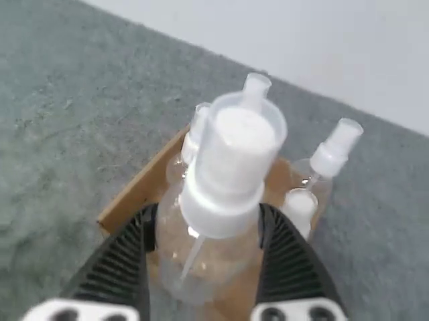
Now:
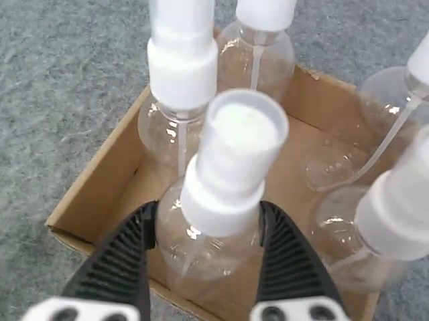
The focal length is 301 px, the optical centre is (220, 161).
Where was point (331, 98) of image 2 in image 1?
[281, 171]
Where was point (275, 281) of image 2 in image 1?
on the gripper
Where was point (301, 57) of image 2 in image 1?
hidden
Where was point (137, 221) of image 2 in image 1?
on the gripper
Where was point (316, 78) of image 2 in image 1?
hidden
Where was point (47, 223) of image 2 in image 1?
[98, 219]
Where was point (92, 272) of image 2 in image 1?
on the gripper
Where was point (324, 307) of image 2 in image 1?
on the gripper
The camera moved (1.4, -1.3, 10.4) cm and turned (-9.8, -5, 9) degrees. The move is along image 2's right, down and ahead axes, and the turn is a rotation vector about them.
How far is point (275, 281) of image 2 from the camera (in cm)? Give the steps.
Match in image 1: it moves with the camera, so can't triangulate
Depth by eye ~ 9.1 cm
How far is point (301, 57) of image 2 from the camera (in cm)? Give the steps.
Match in image 1: hidden, so can't triangulate
Depth by eye ~ 27.8 cm
